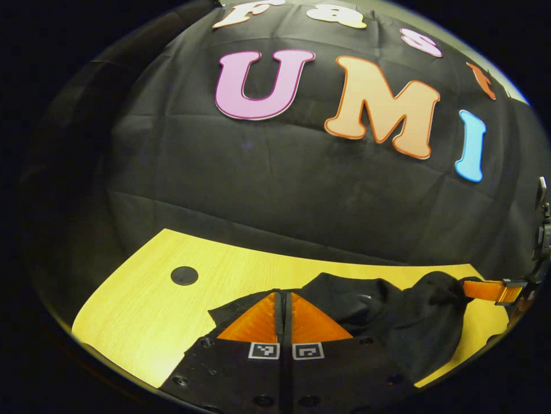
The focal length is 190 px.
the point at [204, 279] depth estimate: 11.3 inches
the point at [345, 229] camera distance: 19.1 inches
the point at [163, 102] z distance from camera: 17.5 inches
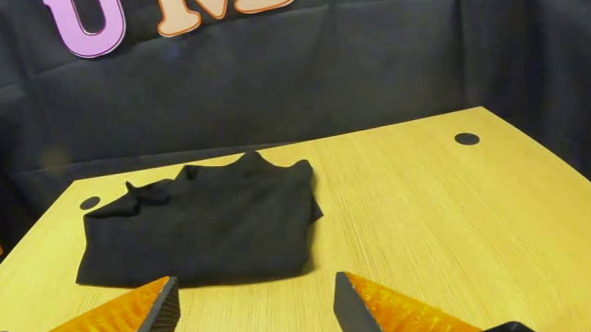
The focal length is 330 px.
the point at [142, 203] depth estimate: 22.7 inches
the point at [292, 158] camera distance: 27.4 inches
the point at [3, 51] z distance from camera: 28.7 inches
